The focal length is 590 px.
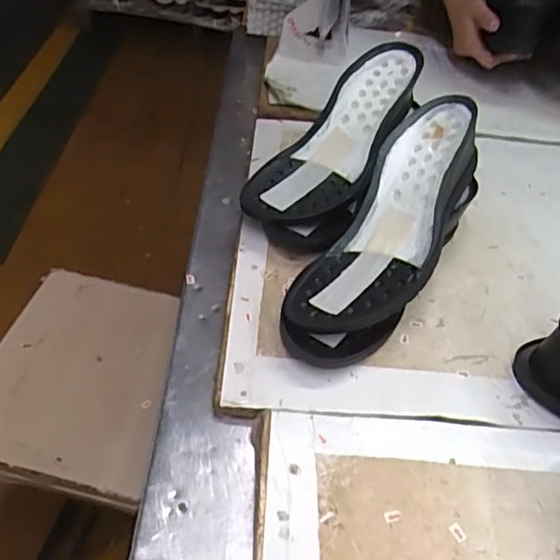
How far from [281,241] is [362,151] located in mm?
129

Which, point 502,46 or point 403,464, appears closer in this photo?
point 403,464

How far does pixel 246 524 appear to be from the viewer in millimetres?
398

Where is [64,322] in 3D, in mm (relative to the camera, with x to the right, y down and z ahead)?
(-289, 57, 797)

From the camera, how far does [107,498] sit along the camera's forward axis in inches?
25.74

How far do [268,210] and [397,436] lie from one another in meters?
0.248

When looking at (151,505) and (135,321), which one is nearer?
(151,505)

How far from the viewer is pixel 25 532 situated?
1097 mm

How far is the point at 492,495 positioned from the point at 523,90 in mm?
635

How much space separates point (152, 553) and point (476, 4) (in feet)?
2.461

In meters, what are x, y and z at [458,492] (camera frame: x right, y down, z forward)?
(0.122, 0.145, 0.404)

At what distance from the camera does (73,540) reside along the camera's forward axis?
1021mm

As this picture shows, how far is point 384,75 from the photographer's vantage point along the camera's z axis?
24.53 inches

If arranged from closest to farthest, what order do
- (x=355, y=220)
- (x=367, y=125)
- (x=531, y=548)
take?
(x=531, y=548)
(x=355, y=220)
(x=367, y=125)

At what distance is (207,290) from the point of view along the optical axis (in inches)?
21.56

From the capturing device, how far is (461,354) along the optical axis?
0.495 meters

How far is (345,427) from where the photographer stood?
1.419ft

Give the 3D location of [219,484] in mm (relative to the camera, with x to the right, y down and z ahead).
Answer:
(-42, 143, 417)

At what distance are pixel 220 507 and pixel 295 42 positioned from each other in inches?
26.95

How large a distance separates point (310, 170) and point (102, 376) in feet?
1.235

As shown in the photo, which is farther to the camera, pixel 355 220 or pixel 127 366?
pixel 127 366

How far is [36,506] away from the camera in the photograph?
1.124m

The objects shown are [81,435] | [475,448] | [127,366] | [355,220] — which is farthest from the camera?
[127,366]
